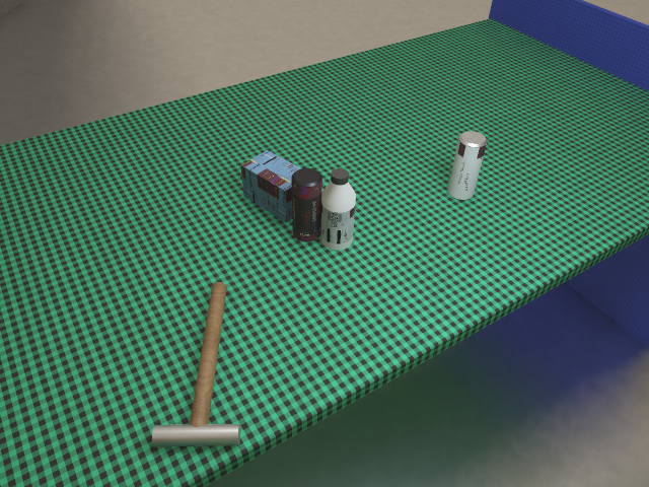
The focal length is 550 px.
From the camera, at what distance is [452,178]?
1095mm

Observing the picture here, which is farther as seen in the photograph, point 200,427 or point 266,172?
point 266,172

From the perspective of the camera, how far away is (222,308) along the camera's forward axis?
34.26 inches

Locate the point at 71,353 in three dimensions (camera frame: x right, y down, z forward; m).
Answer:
(-0.380, 0.165, 0.825)

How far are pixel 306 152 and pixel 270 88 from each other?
31.4 centimetres

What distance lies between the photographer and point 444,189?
1.142 metres

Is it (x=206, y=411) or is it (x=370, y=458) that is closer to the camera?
(x=206, y=411)

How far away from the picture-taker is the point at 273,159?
107.1 cm

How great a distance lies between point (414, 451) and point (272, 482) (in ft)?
1.277

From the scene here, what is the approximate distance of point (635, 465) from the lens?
1.480 meters

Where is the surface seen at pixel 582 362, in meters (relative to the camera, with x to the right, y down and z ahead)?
(0.807, 0.373, 1.719)

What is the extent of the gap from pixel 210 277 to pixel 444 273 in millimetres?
408

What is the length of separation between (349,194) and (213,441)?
44.7 cm

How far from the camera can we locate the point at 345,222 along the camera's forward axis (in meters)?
0.960

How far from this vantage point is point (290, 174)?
1038 millimetres

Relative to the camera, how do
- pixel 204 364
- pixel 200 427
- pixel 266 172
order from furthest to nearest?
1. pixel 266 172
2. pixel 204 364
3. pixel 200 427

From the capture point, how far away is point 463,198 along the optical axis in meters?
1.107

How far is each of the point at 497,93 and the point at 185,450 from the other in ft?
3.868

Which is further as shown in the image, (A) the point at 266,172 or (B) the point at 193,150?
(B) the point at 193,150

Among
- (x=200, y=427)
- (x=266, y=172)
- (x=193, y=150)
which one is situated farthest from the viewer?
(x=193, y=150)

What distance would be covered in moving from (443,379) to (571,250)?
76.8 cm

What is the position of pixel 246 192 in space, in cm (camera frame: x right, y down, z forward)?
(-15.4, -10.2, 109.3)

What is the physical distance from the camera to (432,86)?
147.3 cm
